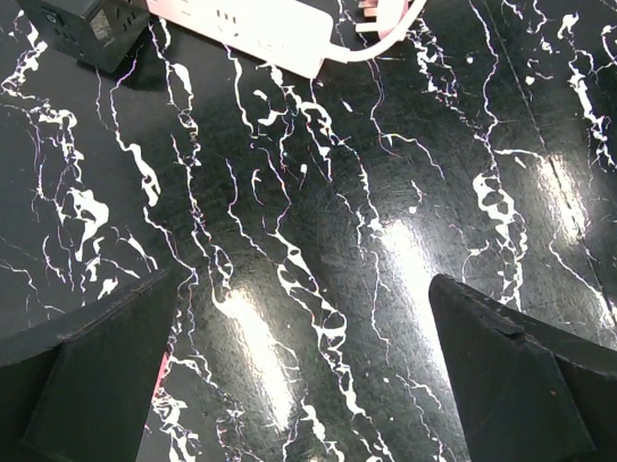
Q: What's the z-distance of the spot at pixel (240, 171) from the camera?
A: Approximately 349mm
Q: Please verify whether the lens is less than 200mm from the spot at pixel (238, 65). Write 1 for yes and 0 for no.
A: 0
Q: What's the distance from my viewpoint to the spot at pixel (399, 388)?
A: Approximately 341mm
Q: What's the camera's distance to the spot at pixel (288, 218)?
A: Approximately 347mm
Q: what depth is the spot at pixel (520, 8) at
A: Approximately 342mm
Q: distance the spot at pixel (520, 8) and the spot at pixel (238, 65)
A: Approximately 227mm
